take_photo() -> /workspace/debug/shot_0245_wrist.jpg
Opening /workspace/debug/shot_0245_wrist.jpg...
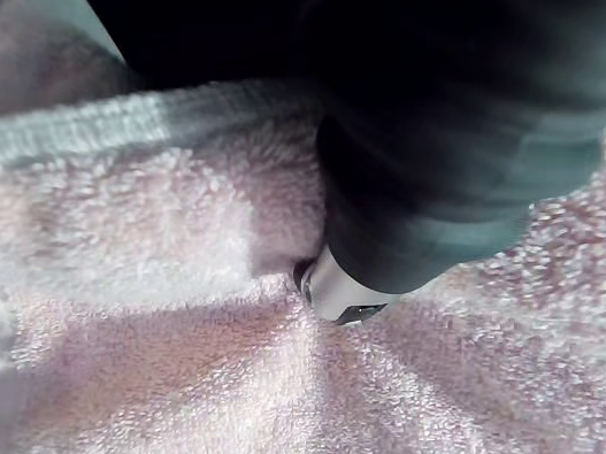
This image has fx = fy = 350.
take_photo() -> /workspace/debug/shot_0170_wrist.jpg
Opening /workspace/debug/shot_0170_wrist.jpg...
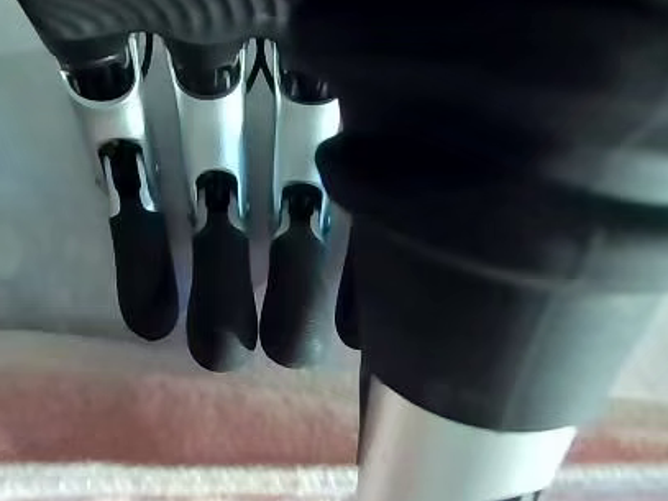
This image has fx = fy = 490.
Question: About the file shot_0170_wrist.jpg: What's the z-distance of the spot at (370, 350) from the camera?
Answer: About 0.078 metres

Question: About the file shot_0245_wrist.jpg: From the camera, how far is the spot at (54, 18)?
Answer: About 0.134 metres

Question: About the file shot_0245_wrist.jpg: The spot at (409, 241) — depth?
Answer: About 0.071 metres

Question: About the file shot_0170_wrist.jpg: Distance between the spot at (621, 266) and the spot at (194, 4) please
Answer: About 0.070 metres

